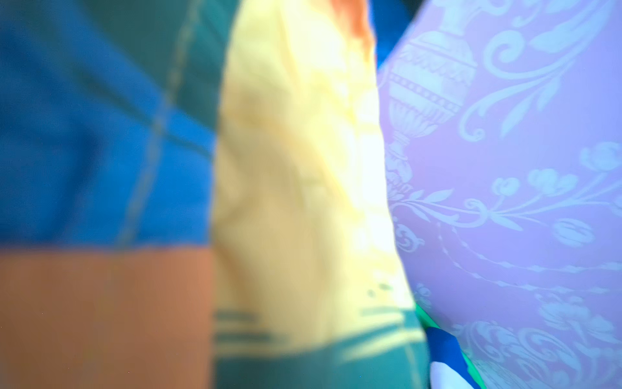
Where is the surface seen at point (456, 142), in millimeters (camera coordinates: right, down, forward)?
(147, -45, 220)

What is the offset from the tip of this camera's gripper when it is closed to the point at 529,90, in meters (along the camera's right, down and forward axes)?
(0.166, -0.122, 0.071)

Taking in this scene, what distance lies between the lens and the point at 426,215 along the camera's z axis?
282 millimetres

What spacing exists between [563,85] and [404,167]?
14.6 centimetres

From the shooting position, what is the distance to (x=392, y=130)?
0.27 m

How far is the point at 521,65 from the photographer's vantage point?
0.16 meters

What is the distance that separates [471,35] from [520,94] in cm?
5.9

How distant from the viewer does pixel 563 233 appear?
0.18 m

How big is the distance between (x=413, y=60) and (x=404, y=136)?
0.248 ft

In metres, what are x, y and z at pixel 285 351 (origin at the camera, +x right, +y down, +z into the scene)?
(-0.007, 0.041, 0.060)

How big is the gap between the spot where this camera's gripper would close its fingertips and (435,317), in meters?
0.35

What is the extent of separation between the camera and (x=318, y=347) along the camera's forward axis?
69mm

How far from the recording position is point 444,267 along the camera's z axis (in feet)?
0.97

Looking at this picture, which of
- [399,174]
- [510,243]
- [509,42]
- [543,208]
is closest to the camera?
[509,42]

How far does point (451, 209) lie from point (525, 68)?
0.14 metres

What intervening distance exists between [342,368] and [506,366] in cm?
36.9

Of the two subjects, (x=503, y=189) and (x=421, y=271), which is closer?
(x=503, y=189)

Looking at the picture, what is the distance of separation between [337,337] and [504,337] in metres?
0.32

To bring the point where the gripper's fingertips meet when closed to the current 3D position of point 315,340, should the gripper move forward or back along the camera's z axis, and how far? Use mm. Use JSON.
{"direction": "back", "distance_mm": 26}

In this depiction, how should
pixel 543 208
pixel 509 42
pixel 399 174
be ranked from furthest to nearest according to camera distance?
pixel 399 174 → pixel 543 208 → pixel 509 42

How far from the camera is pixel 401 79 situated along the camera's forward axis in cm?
23.7

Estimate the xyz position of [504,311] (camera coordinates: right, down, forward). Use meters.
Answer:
(0.225, 0.131, 0.254)

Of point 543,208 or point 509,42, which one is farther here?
point 543,208

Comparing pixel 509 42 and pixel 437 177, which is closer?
pixel 509 42

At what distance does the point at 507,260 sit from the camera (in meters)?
0.23

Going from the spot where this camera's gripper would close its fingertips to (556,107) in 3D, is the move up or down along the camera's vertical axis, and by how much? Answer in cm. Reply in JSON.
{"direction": "up", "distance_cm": 10.7}

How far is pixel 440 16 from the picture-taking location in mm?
189
